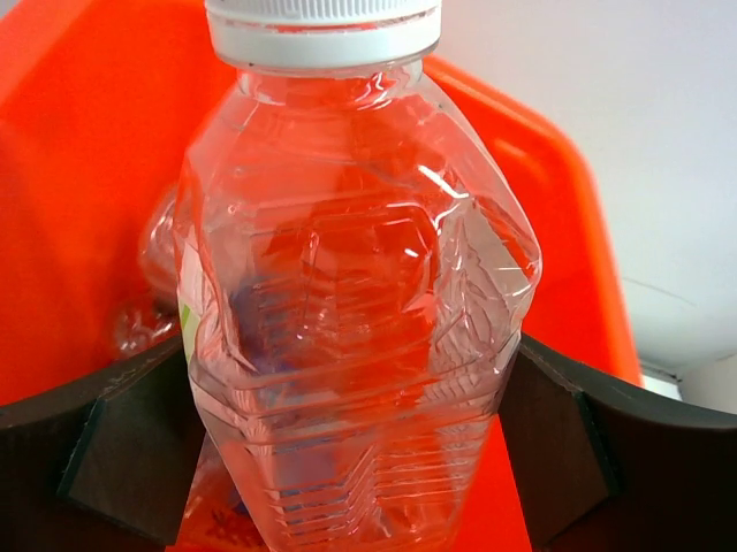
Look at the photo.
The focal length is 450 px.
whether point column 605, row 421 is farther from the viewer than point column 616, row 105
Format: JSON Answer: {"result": false}
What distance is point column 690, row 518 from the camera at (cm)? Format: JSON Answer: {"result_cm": 6.0}
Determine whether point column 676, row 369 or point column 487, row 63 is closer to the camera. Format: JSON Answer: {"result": "point column 487, row 63"}
